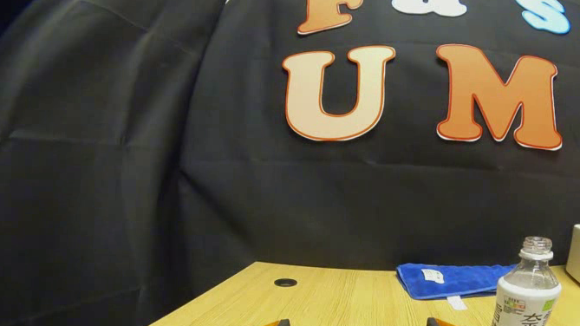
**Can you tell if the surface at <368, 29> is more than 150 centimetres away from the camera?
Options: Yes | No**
No

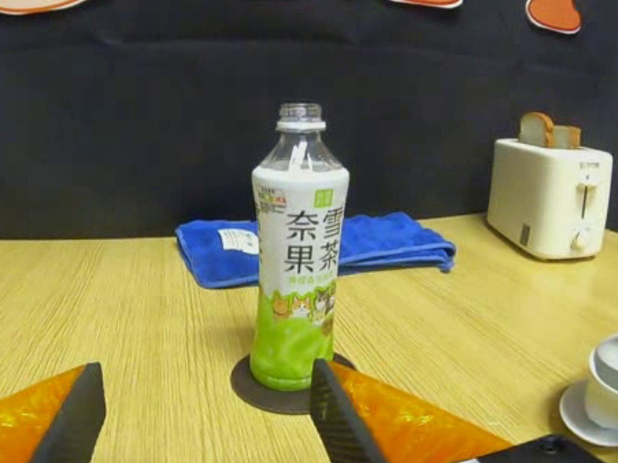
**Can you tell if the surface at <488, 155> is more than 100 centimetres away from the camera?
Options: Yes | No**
No

